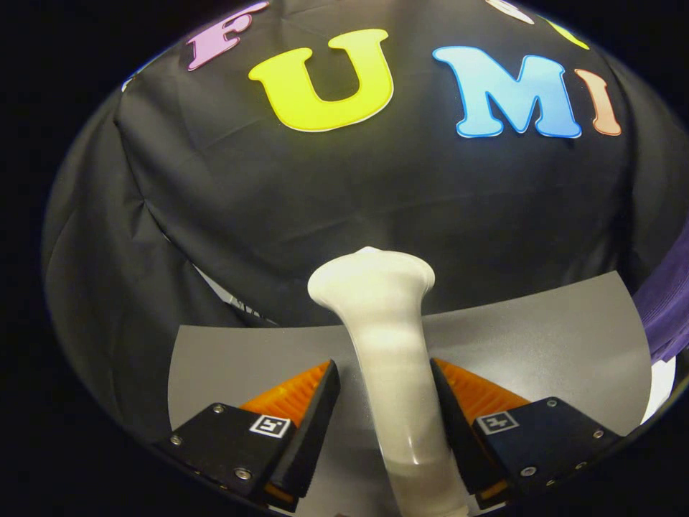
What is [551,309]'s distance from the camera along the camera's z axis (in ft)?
0.418

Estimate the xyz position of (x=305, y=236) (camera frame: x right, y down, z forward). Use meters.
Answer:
(-0.109, -0.069, 0.642)

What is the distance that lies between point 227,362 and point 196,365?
0.190 ft

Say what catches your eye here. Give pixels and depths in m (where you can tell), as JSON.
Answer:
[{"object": "purple garment", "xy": [686, 287]}, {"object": "white steamer", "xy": [381, 337], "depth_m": 0.136}, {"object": "grey table", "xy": [546, 337], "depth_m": 0.115}]

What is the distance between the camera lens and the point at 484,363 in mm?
125

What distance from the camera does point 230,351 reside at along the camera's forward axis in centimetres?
20.0

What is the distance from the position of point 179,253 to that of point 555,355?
32.72 inches

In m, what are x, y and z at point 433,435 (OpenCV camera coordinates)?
(0.042, 0.106, 0.082)

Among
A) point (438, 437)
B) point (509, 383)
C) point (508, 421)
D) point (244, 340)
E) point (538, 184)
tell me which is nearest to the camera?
point (508, 421)

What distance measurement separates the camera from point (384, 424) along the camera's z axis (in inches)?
3.92

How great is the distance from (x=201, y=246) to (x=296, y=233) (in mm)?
300

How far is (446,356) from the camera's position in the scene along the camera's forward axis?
0.458 ft

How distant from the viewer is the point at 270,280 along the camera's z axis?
73.4cm

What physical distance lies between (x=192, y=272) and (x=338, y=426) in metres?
0.708

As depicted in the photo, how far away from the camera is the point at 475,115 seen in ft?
1.225

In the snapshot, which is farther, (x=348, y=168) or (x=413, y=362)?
(x=348, y=168)

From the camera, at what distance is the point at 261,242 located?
639mm

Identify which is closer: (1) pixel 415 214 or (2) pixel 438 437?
(2) pixel 438 437
